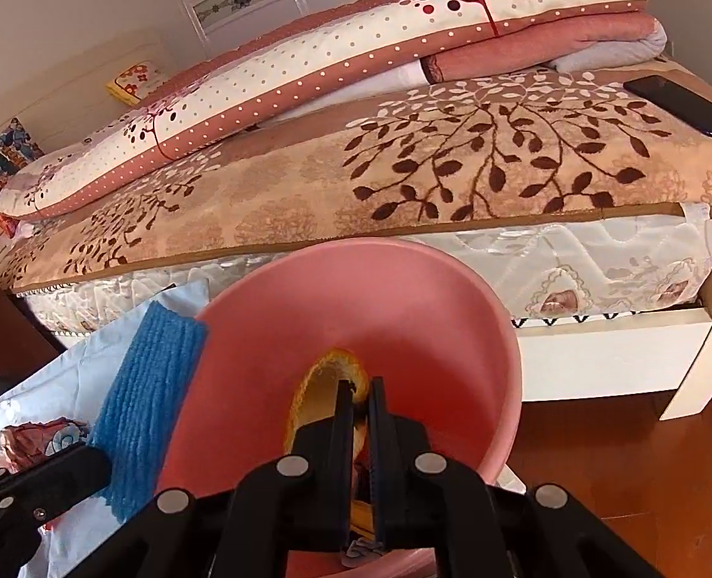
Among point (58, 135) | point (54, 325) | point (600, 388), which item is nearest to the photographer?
point (600, 388)

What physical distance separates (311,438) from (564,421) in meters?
0.666

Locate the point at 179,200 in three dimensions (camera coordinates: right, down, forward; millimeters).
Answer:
(-269, -135, 535)

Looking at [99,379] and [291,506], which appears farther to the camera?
[99,379]

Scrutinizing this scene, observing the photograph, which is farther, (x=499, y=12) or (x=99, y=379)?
(x=499, y=12)

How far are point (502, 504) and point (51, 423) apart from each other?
12.89 inches

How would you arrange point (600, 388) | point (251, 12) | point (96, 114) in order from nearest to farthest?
1. point (600, 388)
2. point (96, 114)
3. point (251, 12)

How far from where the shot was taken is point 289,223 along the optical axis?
0.407m

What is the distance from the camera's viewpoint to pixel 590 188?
29.0 centimetres

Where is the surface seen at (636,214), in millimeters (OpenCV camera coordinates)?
(259, -70, 284)

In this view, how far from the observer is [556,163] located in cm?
30.6

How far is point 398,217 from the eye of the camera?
360 mm

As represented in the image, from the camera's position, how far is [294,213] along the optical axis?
40.5 cm

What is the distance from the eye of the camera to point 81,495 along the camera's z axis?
0.104 meters

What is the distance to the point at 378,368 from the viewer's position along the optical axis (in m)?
0.326

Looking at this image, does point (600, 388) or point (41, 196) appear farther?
point (41, 196)

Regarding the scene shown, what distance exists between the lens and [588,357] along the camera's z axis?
0.443m

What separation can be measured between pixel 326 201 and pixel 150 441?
0.313 meters

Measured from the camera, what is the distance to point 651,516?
0.404 meters

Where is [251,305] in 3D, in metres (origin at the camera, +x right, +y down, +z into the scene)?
(-0.079, 0.013, 0.283)

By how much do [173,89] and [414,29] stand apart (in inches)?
54.09

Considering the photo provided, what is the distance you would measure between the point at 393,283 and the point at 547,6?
43.4 centimetres

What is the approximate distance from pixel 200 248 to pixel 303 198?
0.154m
